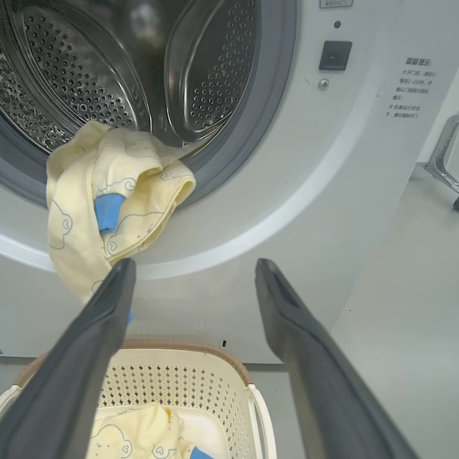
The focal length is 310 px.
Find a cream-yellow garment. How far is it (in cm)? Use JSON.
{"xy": [106, 203], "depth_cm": 29.4}
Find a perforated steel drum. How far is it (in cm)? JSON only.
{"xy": [75, 64], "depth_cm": 57.2}
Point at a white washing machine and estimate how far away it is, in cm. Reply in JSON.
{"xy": [361, 190], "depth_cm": 30.0}
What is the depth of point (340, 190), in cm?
29.9
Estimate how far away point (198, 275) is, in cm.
37.3
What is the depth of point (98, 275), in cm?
33.0
